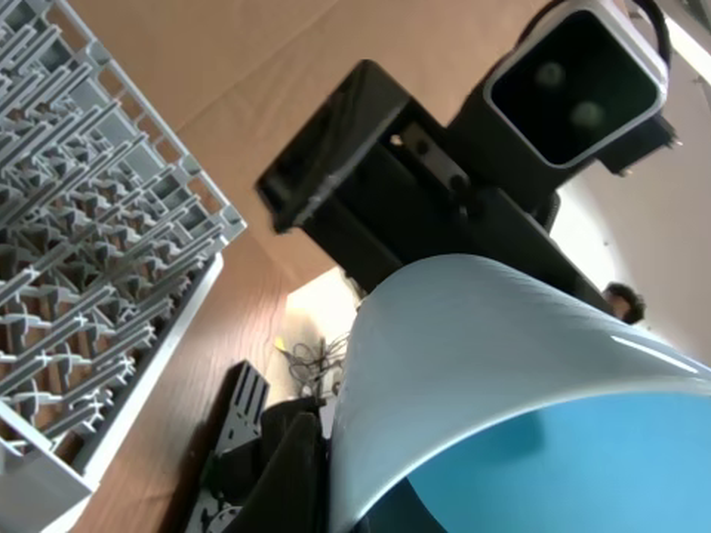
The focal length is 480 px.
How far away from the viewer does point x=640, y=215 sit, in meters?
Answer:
3.599 meters from the camera.
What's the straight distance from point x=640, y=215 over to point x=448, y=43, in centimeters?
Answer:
Somewhere around 337.0 centimeters.
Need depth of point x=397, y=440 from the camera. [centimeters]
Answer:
Roughly 6.2 centimeters from the viewpoint.
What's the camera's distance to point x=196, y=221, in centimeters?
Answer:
Depth: 74.2 centimeters.
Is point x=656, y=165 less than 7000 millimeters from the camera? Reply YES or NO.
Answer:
YES
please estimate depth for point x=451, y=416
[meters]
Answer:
Point x=451, y=416 sits about 0.059 meters away.
